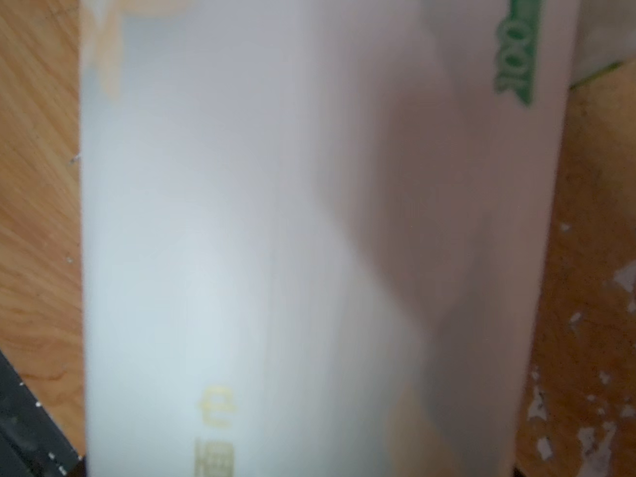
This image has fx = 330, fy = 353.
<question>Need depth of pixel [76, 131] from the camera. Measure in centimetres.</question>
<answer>10.8 cm.</answer>
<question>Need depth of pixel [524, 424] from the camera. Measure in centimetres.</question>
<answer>11.7 cm.</answer>
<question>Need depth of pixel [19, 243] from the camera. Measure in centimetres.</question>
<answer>11.0 cm.</answer>
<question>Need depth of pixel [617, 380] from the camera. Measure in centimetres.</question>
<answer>11.7 cm.</answer>
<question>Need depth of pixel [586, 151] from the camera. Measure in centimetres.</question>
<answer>11.3 cm.</answer>
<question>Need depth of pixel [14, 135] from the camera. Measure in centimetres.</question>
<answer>10.8 cm.</answer>
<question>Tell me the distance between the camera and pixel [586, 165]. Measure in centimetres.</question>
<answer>11.3 cm.</answer>
